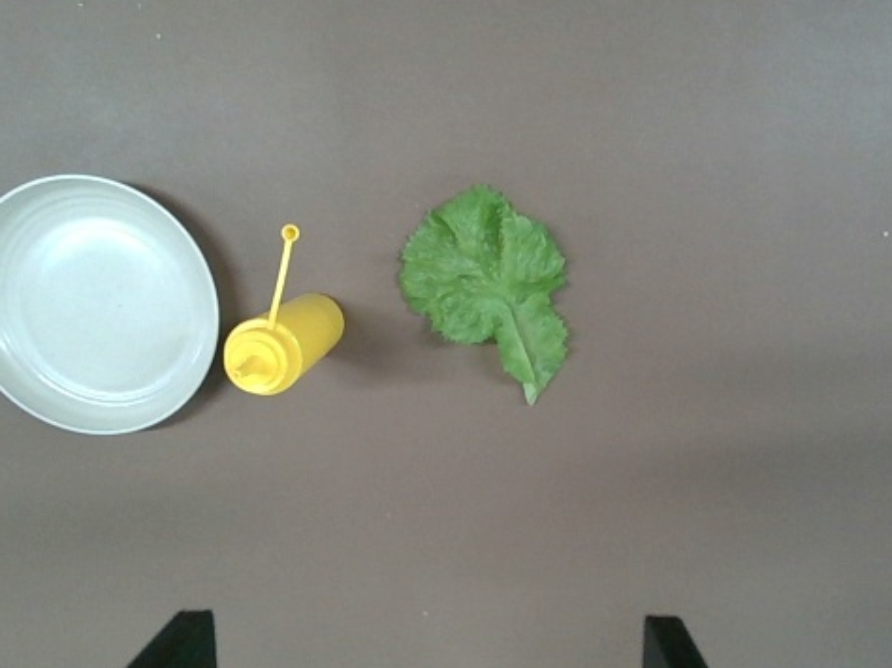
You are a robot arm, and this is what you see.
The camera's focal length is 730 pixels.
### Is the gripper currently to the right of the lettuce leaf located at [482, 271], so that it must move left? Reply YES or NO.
NO

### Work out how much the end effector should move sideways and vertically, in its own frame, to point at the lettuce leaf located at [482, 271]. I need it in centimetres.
right by 1.3, up by 8.7

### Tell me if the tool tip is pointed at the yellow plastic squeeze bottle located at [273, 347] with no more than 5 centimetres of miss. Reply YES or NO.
NO

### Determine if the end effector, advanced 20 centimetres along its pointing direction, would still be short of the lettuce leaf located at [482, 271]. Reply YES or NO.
YES

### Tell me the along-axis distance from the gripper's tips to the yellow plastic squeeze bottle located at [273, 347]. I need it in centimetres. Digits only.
27.1

